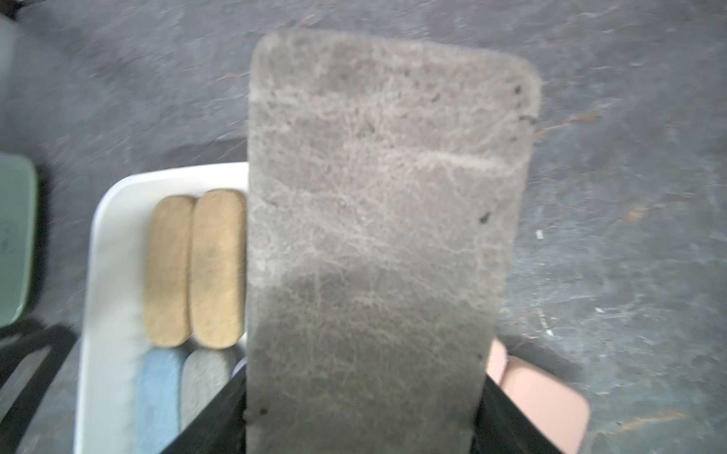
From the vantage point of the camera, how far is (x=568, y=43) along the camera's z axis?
0.893 ft

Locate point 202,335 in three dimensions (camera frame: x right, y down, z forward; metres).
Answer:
(-0.167, 0.110, 0.276)

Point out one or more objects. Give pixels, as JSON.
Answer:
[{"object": "flat grey-beige rounded-rectangle glasses case", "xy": [377, 188]}]

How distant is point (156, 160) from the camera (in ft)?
1.170

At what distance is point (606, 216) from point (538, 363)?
0.149 m

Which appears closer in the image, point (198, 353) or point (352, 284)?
point (352, 284)

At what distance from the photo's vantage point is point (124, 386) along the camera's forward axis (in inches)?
11.21

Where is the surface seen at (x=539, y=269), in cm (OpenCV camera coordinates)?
(18.3, 4.0, 25.5)

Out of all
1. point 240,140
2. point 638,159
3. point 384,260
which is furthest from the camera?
point 240,140

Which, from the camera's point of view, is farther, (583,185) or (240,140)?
(240,140)

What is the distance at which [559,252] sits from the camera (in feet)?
0.830

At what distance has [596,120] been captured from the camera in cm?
25.9

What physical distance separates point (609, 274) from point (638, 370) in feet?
0.270

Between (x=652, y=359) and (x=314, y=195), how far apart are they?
34.9 cm

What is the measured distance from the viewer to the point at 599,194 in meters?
0.252

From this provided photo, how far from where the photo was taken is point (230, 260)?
0.905ft

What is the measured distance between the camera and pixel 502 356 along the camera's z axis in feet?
0.749

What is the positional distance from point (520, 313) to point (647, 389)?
0.118 m
